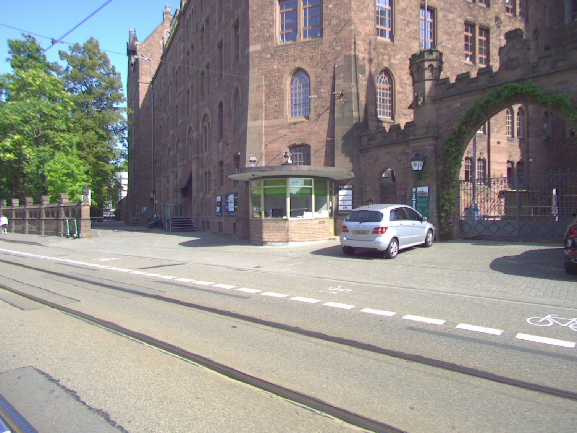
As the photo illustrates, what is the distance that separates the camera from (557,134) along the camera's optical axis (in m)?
26.4

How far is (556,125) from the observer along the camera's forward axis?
26322mm

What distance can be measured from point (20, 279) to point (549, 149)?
3025 centimetres

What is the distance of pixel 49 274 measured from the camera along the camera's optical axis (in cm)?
992

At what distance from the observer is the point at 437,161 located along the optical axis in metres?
15.5

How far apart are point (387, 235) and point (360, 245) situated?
87 centimetres

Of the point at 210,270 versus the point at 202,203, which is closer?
the point at 210,270

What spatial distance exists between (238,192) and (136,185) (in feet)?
129

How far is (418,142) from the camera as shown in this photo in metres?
15.8

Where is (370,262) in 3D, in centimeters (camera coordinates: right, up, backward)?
(240, -130, -1131)

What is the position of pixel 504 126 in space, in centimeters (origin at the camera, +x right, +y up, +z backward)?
(1337, 543, -2408)

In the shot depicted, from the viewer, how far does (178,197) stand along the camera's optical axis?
3531 cm

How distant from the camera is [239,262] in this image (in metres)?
12.3

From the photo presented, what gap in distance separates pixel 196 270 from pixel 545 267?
29.4 feet

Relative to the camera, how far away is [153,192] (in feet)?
165

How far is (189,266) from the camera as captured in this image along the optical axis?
11.6 metres

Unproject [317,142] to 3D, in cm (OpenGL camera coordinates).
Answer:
(144, 357, -1888)

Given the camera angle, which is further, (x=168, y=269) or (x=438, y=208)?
(x=438, y=208)

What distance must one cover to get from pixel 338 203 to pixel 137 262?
941cm

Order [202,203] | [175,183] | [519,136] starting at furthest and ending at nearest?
[175,183] > [202,203] > [519,136]

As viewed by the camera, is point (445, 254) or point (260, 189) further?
point (260, 189)

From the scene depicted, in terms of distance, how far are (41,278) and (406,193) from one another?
13394 mm

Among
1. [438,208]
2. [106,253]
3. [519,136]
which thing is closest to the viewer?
[438,208]
